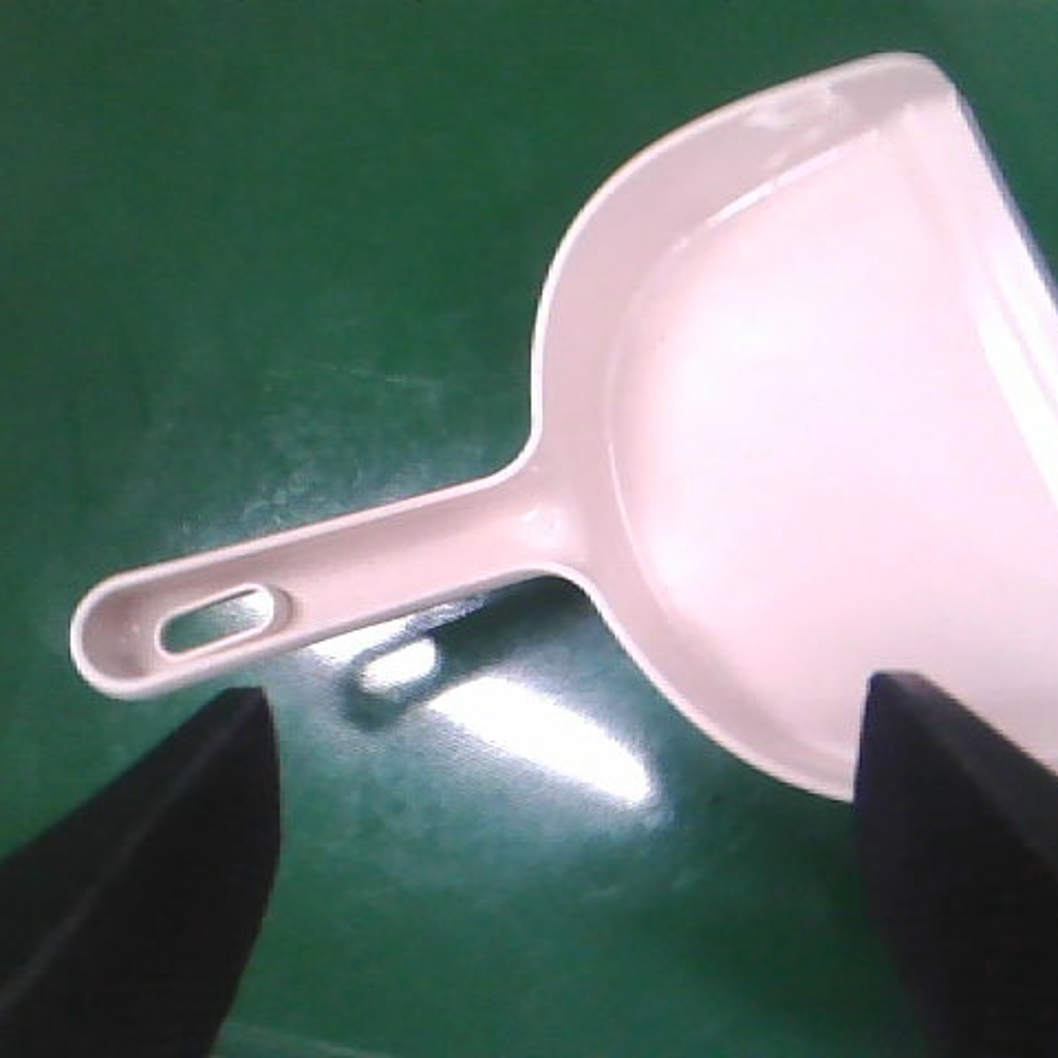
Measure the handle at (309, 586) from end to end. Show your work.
Real span ≈ 12.6 cm
Edges: (71, 652), (556, 518)
Span in pixels = √((556 - 71)² + (652 - 518)²) = 503 px
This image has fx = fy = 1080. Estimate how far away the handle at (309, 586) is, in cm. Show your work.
Distance = focal length · real span / span in pixels = 1080 · 12.6 / 503 = 27.1 cm
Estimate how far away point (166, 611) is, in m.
0.286
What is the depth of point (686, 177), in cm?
34.0
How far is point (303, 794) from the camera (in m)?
0.351
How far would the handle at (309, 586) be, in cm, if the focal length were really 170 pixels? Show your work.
Distance = focal length · real span / span in pixels = 170 · 12.6 / 503 = 4.3 cm
